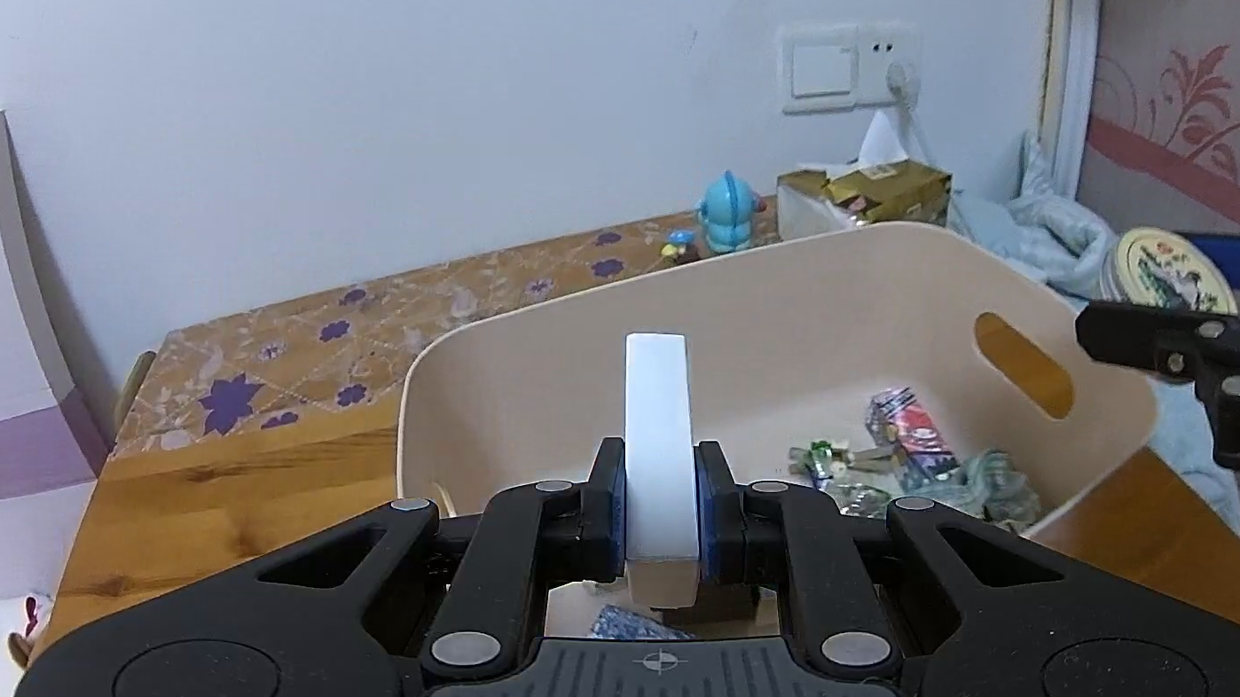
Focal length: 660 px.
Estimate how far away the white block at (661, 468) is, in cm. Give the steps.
Actual span: about 6.3 cm
Edges: (660, 334), (663, 608)
Span in pixels = sqrt((663 - 660)^2 + (608 - 334)^2) = 274 px
Depth = focal length * actual span / span in pixels = 660 * 6.3 / 274 = 15.2 cm
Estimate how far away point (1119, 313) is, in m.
0.15
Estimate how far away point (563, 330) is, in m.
0.32
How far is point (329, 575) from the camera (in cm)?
7.8
